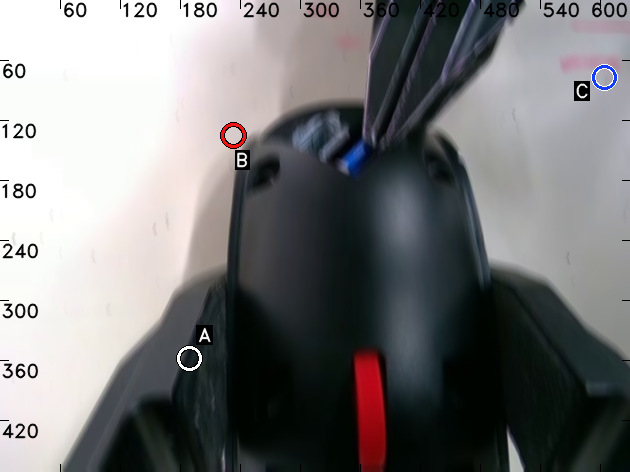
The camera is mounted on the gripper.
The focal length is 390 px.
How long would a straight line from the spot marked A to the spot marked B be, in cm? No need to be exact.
roughly 9 cm
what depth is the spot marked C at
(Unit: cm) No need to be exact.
roughly 14 cm
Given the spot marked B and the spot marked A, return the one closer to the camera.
the spot marked A
